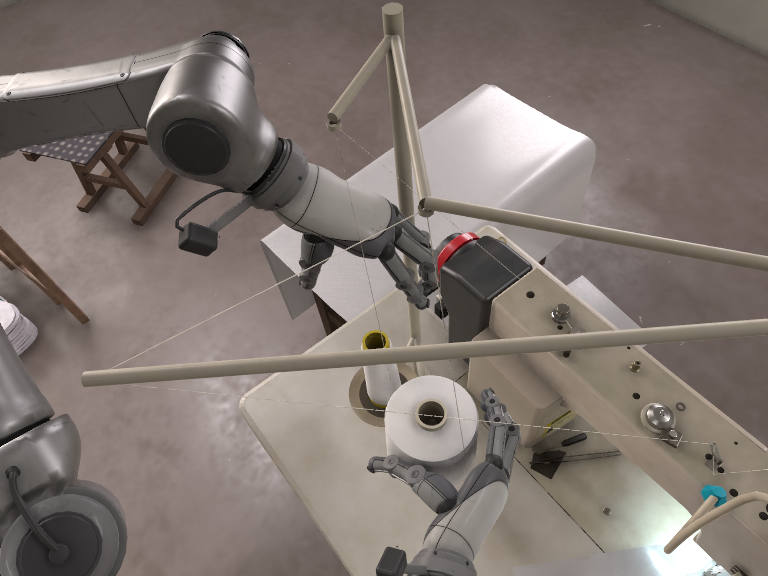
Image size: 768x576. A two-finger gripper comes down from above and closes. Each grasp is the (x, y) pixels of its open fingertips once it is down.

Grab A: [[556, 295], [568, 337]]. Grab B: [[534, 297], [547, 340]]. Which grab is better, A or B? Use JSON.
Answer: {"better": "A", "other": "misses"}

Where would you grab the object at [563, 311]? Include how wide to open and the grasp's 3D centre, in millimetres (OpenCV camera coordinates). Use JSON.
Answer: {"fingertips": [[544, 311], [577, 320]], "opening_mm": 43, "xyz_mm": [224, 35, 747]}

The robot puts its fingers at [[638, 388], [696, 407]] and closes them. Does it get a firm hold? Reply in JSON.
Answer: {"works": false, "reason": "misses"}

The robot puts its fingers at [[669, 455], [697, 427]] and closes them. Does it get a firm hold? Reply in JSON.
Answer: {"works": false, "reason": "slips"}

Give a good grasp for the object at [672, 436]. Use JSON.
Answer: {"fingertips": [[649, 437], [677, 409]]}

